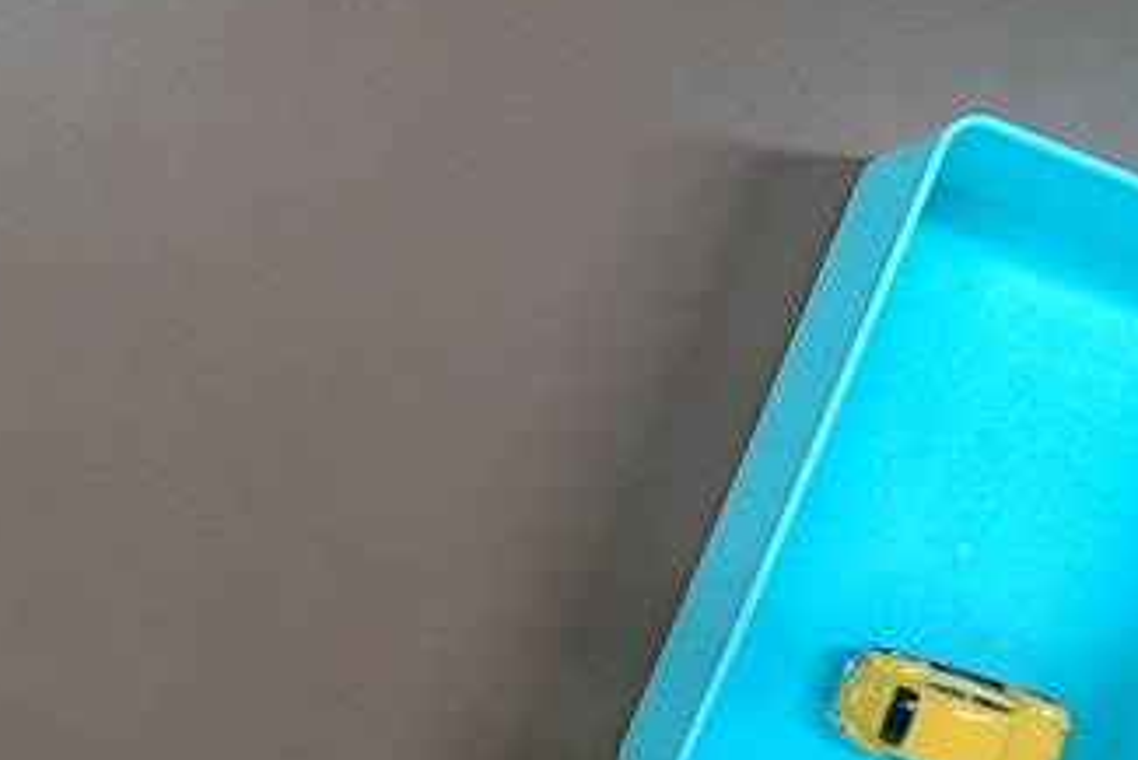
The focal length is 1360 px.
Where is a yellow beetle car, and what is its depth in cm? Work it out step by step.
Location: (947, 719)
Edge pixels: (837, 686), (1058, 756)
Size in pixels = sqrt((1058 - 837)^2 + (756 - 686)^2) = 232 px
Actual size: about 10.1 cm
Distance from the camera = focal length * actual size / size in pixels = 1360 * 10.1 / 232 = 59.2 cm
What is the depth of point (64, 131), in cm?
58.4
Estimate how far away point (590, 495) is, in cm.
61.1
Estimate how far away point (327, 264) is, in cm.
59.4
